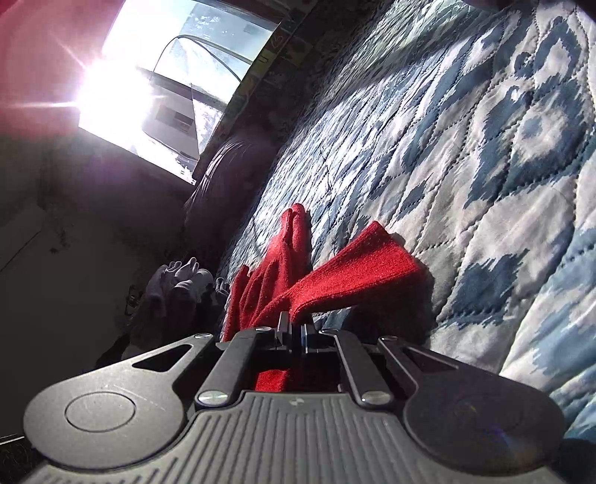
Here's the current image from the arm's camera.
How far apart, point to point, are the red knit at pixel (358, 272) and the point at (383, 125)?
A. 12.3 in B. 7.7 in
B
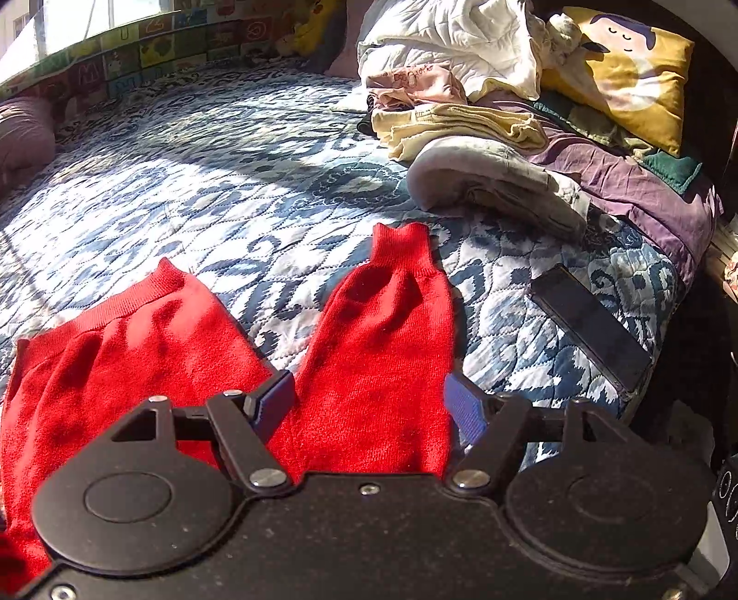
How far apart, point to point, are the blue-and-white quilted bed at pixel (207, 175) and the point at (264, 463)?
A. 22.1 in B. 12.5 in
A
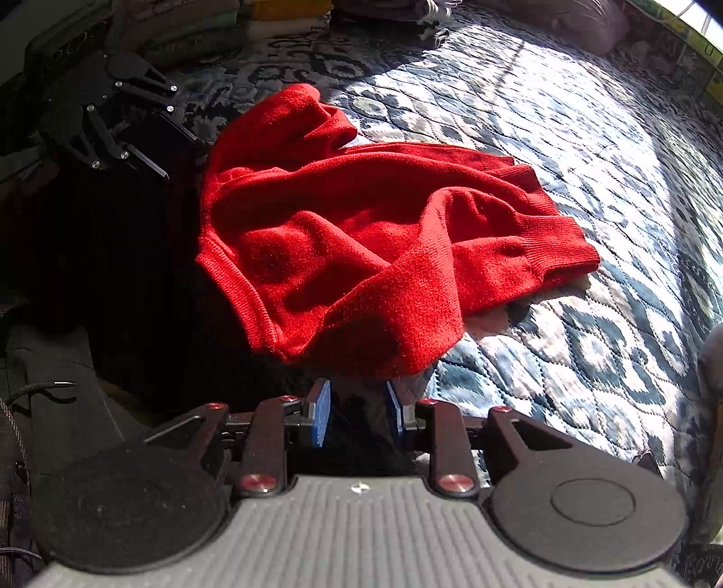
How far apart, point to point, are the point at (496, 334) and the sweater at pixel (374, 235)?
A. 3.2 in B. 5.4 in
B
